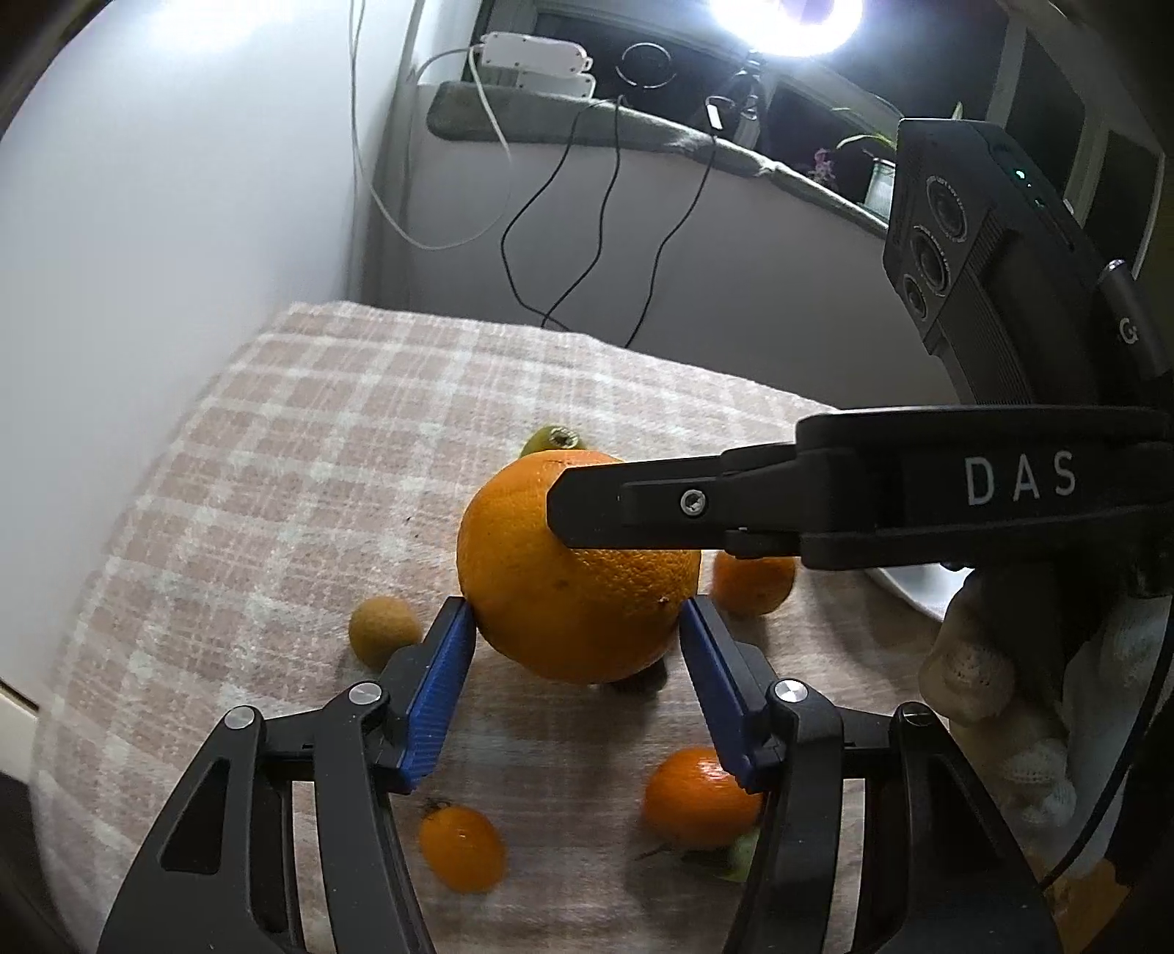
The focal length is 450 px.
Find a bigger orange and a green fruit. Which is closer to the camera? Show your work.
Bigger orange: at (585, 617), depth ≈ 10.8 cm
Green fruit: at (540, 435), depth ≈ 21.2 cm
Compare the depths: 10.8 < 21.2
Answer: bigger orange
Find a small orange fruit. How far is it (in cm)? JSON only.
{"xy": [695, 803], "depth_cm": 10.6}
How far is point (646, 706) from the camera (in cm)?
15.6
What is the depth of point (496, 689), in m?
0.15
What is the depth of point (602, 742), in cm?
14.3
